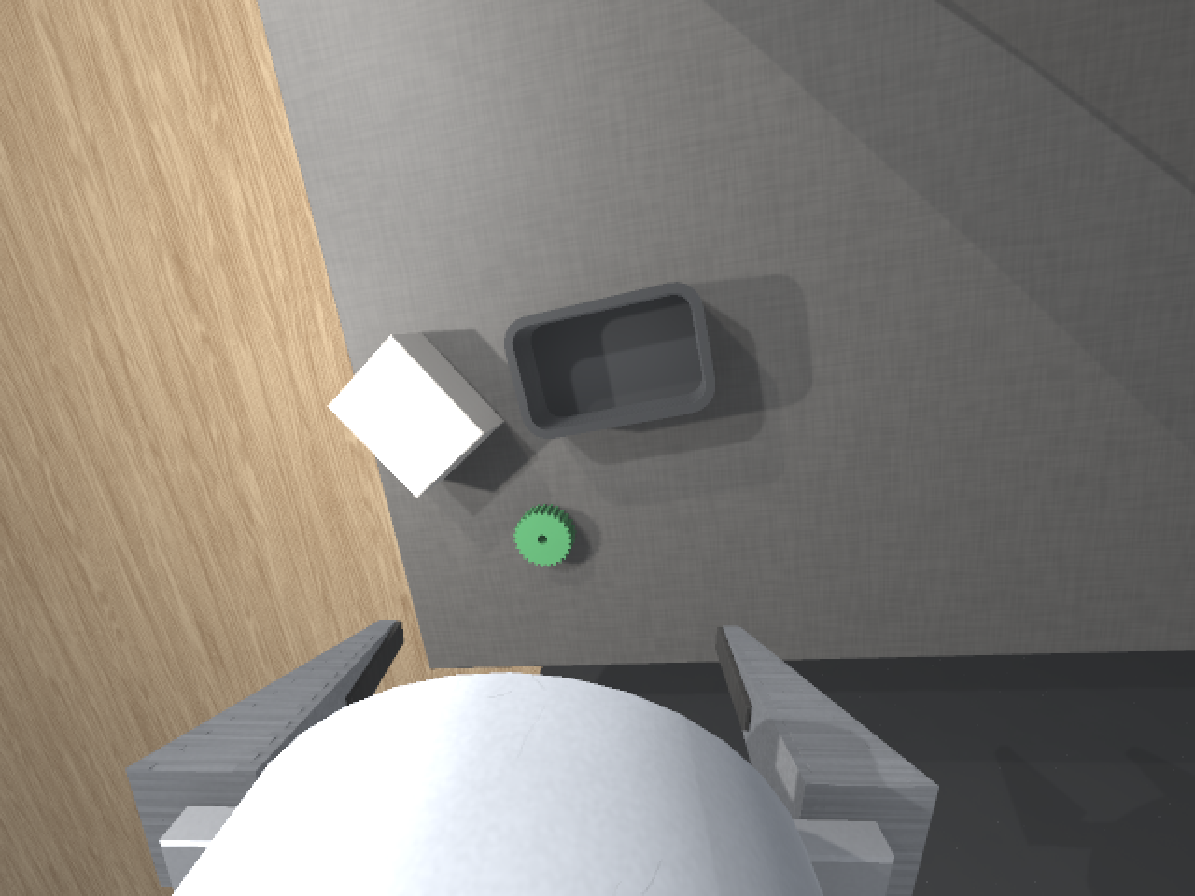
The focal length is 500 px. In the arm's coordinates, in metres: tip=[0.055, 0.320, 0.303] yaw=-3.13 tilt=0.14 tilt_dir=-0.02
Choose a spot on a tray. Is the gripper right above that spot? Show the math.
Tray: pixel (611, 361)
Spot straight below the gripper: (637, 416)
Offset right in the image ≈ -0.022 m
Offset up in the image ≈ 0.042 m
Image right, in the arm's axes = (cos(yaw), sin(yaw)) = (cos(-3.13), sin(-3.13)) = (-1.000, -0.012)
Image up, in the arm's axes = (-sin(yaw), cos(yaw)) = (0.012, -1.000)
Move = offset right · image right + offset up · image up = -0.022 · (-1.000, -0.012) + 0.042 · (0.012, -1.000) = (0.023, -0.042) m
New position = tip + move = (0.055, 0.320) + (0.023, -0.042) = (0.078, 0.278) m
Length of the move = √(0.023² + (-0.042)²) = 0.048 m
Lined up (within 0.02 m)? 0.048 ≥ 0.02, so no
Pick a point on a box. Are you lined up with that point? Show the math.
Box: pixel (415, 411)
Spot straight below the gripper: (637, 416)
Offset right in the image ≈ -0.160 m
Offset up in the image ≈ 0.006 m
Image right, in the arm's axes = (cos(yaw), sin(yaw)) = (cos(-3.13), sin(-3.13)) = (-1.000, -0.012)
Image up, in the arm's axes = (-sin(yaw), cos(yaw)) = (0.012, -1.000)
Move = offset right · image right + offset up · image up = -0.160 · (-1.000, -0.012) + 0.006 · (0.012, -1.000) = (0.160, -0.004) m
New position = tip + move = (0.055, 0.320) + (0.160, -0.004) = (0.215, 0.316) m
Length of the move = √(0.160² + (-0.004)²) = 0.160 m
Lined up (within 0.02 m)? 0.160 ≥ 0.02, so no
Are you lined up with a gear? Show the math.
Gear: pixel (544, 534)
Spot straight below the gripper: (637, 416)
Offset right in the image ≈ -0.071 m
Offset up in the image ≈ -0.097 m
Image right, in the arm's axes = (cos(yaw), sin(yaw)) = (cos(-3.13), sin(-3.13)) = (-1.000, -0.012)
Image up, in the arm's axes = (-sin(yaw), cos(yaw)) = (0.012, -1.000)
Move = offset right · image right + offset up · image up = -0.071 · (-1.000, -0.012) + (-0.097) · (0.012, -1.000) = (0.070, 0.098) m
New position = tip + move = (0.055, 0.320) + (0.070, 0.098) = (0.125, 0.418) m
Length of the move = √(0.070² + 0.098²) = 0.120 m
Lined up (within 0.02 m)? 0.120 ≥ 0.02, so no
